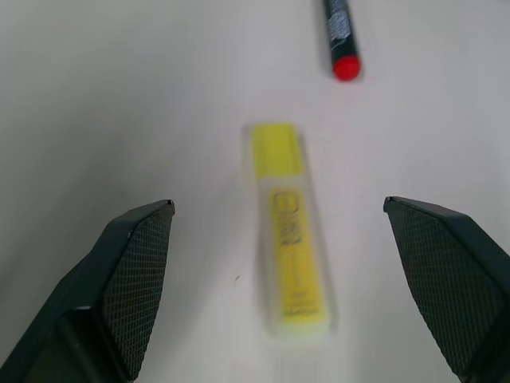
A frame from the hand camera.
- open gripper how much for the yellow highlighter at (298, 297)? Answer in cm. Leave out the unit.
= 3.0
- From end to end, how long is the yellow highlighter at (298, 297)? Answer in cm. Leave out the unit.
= 12.2
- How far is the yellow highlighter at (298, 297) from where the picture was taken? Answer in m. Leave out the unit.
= 0.149
